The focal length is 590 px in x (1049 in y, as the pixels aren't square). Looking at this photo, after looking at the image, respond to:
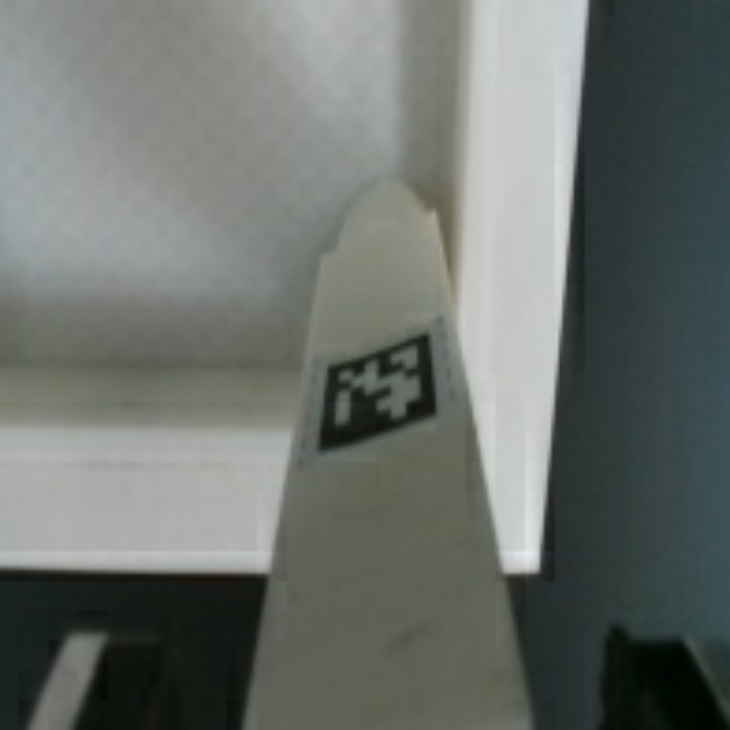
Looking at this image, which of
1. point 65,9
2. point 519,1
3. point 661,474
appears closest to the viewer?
point 519,1

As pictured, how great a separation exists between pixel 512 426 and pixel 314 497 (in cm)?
9.5

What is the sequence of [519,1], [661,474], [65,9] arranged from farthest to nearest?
[661,474] → [65,9] → [519,1]

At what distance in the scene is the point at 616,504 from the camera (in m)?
0.206

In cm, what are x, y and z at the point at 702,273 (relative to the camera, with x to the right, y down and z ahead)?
(10.6, -1.6, 18.8)

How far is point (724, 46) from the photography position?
0.172m

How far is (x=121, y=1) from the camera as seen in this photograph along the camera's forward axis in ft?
0.557

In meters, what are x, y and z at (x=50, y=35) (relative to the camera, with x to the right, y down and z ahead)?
(-0.092, -0.054, 0.172)

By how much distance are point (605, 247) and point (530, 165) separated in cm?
4.8

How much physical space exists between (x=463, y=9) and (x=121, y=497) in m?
0.126

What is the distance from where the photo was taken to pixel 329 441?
96 mm

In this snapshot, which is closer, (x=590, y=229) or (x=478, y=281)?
(x=478, y=281)

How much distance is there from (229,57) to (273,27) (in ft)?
0.047

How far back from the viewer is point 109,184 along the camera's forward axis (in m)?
0.181

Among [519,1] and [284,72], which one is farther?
[284,72]

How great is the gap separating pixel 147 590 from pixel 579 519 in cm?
15.6

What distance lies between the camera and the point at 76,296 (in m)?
0.189

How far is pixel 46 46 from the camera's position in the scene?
0.172 meters

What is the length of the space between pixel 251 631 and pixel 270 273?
8.0 centimetres

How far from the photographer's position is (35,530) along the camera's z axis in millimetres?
175

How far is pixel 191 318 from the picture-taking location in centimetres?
19.1

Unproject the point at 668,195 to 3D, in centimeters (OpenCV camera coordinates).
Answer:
(9.3, -2.9, 18.2)

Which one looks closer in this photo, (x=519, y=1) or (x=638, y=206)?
(x=519, y=1)
